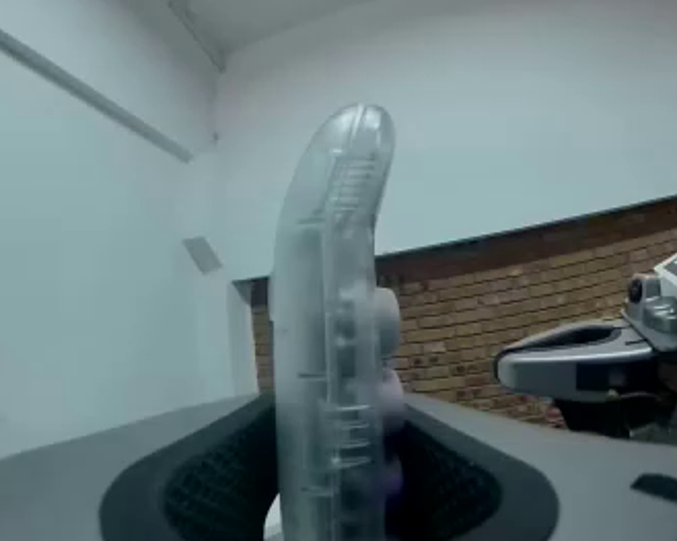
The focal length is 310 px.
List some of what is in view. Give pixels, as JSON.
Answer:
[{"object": "calculator", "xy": [336, 340]}]

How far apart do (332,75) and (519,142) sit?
52.78 inches

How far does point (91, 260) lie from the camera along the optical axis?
113.0cm

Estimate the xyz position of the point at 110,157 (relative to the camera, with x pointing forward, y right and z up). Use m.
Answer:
(1.246, -1.120, 0.540)

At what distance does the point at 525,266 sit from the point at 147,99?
7.509ft

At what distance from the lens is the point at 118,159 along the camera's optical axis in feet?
4.237

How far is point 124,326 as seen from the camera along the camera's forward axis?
4.114 ft

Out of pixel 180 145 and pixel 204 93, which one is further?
pixel 204 93

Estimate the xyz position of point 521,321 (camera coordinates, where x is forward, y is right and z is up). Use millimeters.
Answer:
(1524, 969, -284)

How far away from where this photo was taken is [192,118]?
176.8cm

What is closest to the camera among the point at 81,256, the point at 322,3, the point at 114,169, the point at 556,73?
the point at 81,256

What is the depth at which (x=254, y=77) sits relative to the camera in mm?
2162

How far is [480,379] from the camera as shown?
1.533 metres

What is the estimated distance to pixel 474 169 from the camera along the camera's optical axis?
63.09 inches

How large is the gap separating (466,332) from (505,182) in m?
0.842

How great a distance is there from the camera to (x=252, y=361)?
6.245ft

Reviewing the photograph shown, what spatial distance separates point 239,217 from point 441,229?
4.084 feet

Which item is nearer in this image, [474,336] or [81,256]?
[81,256]
